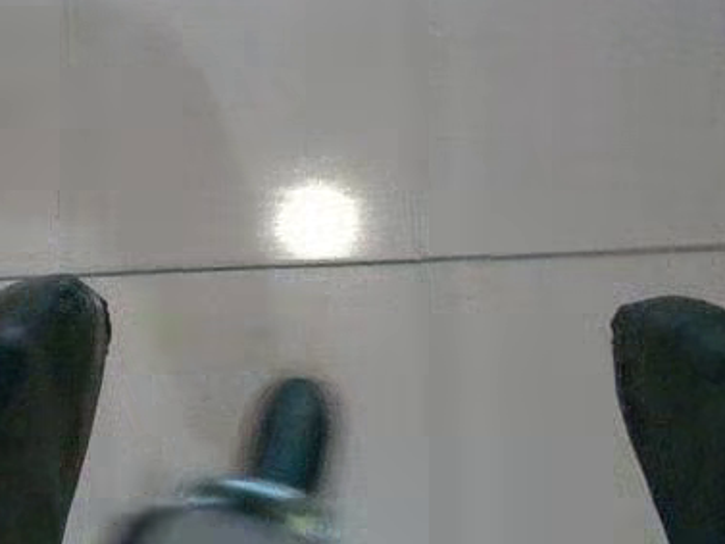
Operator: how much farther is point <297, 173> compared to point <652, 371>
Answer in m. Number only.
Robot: 0.560
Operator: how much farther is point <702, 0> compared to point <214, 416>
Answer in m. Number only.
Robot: 0.100
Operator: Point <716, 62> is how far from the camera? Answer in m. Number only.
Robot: 0.718
